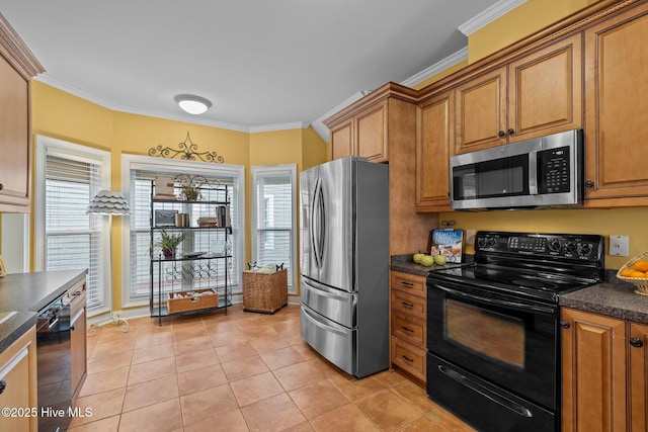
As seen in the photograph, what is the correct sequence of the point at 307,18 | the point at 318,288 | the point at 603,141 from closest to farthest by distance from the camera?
the point at 603,141
the point at 307,18
the point at 318,288

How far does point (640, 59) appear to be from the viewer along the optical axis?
1474mm

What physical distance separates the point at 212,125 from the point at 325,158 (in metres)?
1.76

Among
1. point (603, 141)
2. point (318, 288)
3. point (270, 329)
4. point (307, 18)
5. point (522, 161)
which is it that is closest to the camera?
point (603, 141)

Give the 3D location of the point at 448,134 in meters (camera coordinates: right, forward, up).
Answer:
(1.00, 2.42, 0.66)

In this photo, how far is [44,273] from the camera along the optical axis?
2188 millimetres

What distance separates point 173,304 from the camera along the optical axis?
3744 mm

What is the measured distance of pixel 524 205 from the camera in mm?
1885

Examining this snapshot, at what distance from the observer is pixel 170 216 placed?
386 centimetres

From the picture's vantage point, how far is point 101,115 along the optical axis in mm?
3633

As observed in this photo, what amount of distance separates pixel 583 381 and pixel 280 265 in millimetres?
3482

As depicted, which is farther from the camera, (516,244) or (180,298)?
(180,298)

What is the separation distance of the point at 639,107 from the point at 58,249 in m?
4.82

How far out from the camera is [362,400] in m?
2.16

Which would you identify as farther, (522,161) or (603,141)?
(522,161)

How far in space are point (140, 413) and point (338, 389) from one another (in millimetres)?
1370

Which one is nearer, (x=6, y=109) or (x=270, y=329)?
(x=6, y=109)

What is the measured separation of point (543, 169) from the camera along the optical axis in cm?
180

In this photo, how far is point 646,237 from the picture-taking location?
167cm

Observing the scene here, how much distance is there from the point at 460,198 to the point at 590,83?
97cm

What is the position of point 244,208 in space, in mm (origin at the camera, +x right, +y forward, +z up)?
(-1202, 4559, 107)

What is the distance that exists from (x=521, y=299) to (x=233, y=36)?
275 cm

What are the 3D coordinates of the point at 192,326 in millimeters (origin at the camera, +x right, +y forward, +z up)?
(-1589, 3652, -1338)
